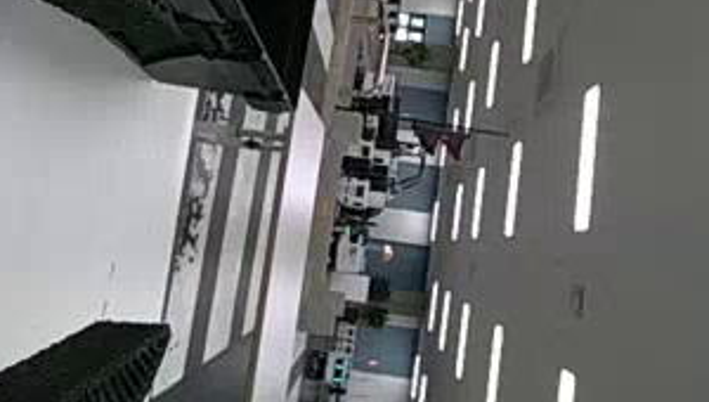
<question>What's the depth of point (246, 60) in this frame in meters?</question>
<answer>0.40 m</answer>
<question>Give the range difference of point (658, 180) relative to point (263, 138). Measure in meters.</question>
<answer>1.72 m</answer>
<question>From the camera, how far is point (384, 292) in meters?</question>
<answer>13.09 m</answer>
<question>Point (629, 247) vs point (577, 138), which is nearer the lens?</question>
<answer>point (629, 247)</answer>
<question>How far would I have to move to get from point (263, 138) to point (629, 247) in a straight line in meters?</question>
<answer>2.99 m</answer>
<question>How far into the scene is point (483, 112), counting from the camera in meters?</question>
<answer>9.58 m</answer>
<question>Compute the norm of the vector from point (246, 60) to point (577, 138). Measure in meters.</question>
<answer>4.92 m</answer>
